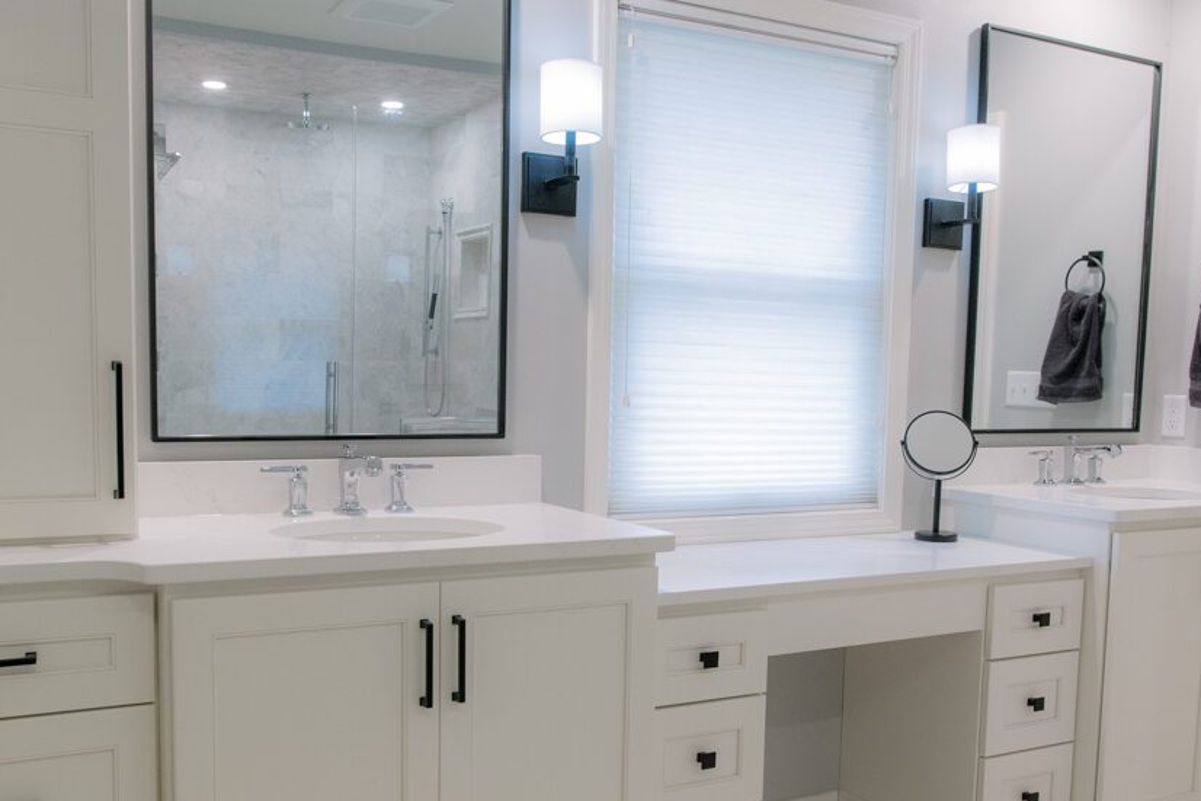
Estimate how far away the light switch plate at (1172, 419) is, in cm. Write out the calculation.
Edges: (1175, 394), (1172, 439)
Actual size ~ 13.1 cm
Size in pixels = sqrt((1175 - 1172)**2 + (439 - 394)**2) = 45 px
Focal length ~ 1180 px
Depth = focal length * actual size / size in pixels = 1180 * 13.1 / 45 = 343.5 cm
